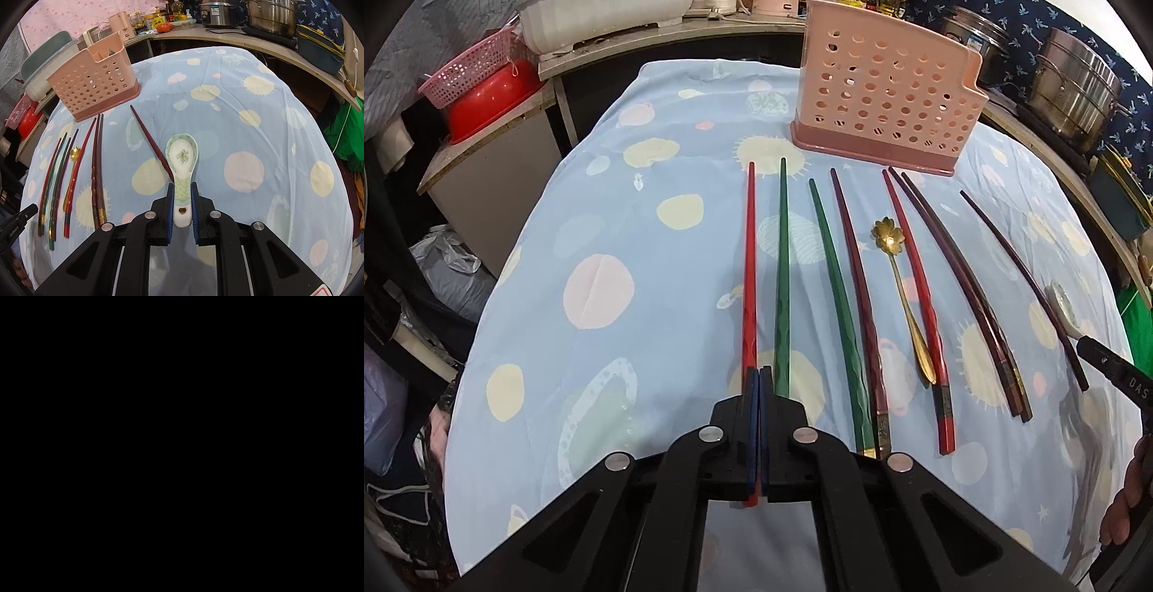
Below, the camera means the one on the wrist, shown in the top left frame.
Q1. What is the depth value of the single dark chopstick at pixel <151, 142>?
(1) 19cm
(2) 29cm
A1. 1

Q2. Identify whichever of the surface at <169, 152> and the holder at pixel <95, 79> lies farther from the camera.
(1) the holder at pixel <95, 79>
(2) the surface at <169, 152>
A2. 1

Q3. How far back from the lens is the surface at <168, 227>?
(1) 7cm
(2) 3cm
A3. 1

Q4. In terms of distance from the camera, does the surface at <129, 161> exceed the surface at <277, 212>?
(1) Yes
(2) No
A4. 1

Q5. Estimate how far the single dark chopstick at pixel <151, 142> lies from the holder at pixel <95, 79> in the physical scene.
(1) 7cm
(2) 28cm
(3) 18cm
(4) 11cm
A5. 3

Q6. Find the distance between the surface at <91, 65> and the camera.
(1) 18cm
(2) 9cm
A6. 1

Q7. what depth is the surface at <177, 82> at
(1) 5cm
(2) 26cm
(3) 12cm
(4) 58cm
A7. 2

